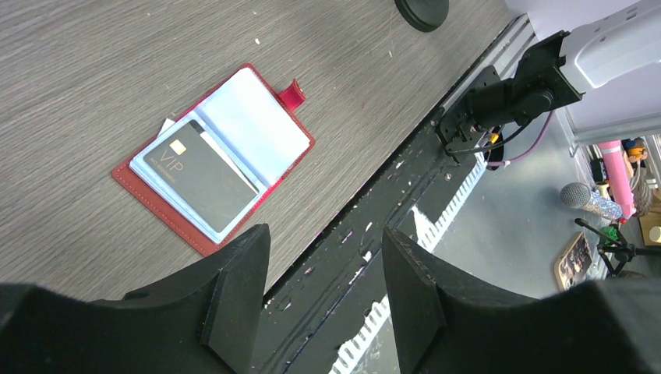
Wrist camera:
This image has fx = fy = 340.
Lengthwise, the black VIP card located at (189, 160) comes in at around 85 mm.
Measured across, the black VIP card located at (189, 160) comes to 52 mm.
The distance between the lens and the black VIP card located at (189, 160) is 277 mm.
